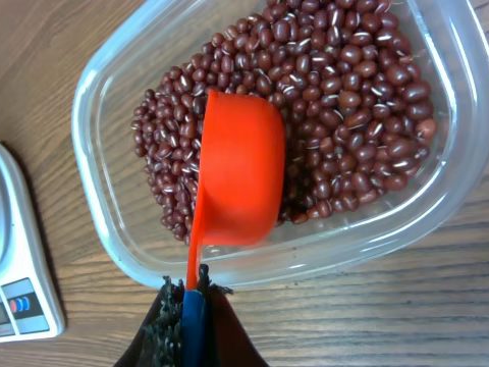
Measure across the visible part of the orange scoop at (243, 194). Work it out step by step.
True size ~ 2.9 cm
Edge pixels: (198, 190), (281, 199)
Apparent size = sqrt((281 - 198)**2 + (199 - 190)**2) = 83 px
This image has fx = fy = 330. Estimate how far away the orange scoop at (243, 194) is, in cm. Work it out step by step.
Distance = focal length * true size / apparent size = 330 * 2.9 / 83 = 11.5 cm
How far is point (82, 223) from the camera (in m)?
0.295
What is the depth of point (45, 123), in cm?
31.5
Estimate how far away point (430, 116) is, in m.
0.112
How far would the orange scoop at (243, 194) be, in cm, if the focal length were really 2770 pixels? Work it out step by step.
Distance = focal length * true size / apparent size = 2770 * 2.9 / 83 = 96.8 cm
